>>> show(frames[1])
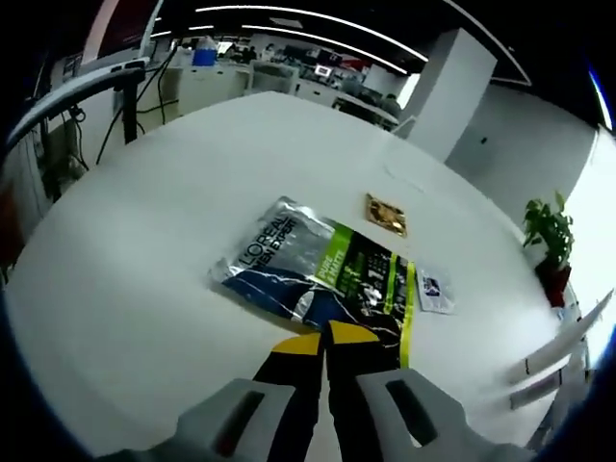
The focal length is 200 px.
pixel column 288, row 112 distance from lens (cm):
51.9
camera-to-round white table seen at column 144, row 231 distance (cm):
13.2
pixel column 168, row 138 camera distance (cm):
24.4
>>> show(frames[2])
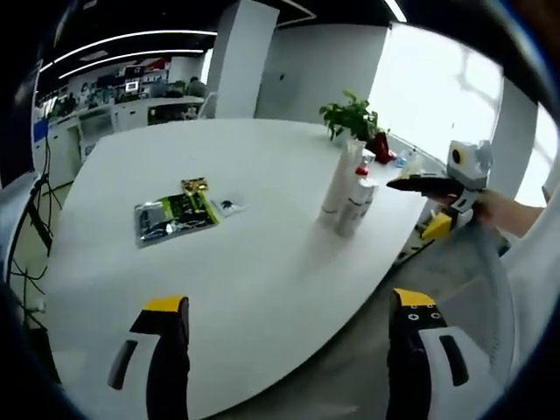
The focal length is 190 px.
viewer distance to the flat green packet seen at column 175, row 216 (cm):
31.2
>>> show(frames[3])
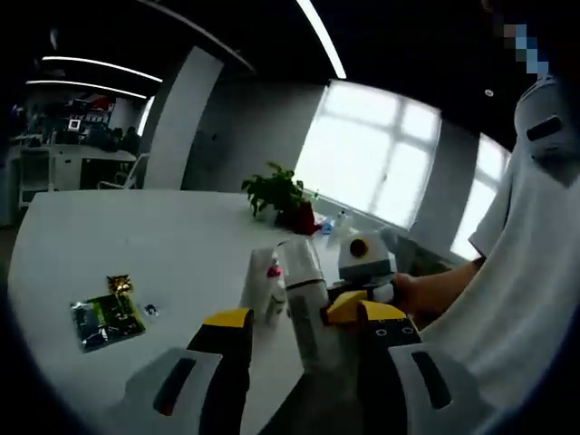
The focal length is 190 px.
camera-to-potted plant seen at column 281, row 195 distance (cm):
108.7
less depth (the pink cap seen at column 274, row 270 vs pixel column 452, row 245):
pink cap seen at column 274, row 270
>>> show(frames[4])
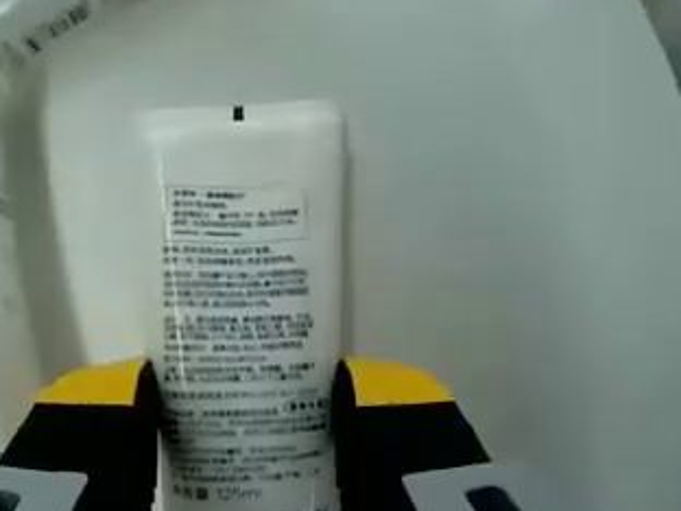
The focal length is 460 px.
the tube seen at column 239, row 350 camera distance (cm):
10.8
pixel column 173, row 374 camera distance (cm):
10.5
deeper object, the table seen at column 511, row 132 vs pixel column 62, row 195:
table seen at column 511, row 132
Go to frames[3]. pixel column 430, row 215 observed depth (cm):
194.1
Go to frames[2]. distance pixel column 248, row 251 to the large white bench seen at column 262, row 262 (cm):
3.2
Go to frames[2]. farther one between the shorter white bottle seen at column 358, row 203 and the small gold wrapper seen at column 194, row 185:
small gold wrapper
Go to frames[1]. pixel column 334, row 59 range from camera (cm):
338.8
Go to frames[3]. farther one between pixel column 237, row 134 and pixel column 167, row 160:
pixel column 237, row 134
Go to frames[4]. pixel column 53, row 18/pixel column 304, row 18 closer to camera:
pixel column 53, row 18
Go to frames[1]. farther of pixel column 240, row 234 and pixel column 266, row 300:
pixel column 240, row 234
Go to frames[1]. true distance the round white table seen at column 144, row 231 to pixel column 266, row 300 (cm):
12.2
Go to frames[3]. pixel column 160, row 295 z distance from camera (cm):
33.5
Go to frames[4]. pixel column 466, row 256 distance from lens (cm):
14.9
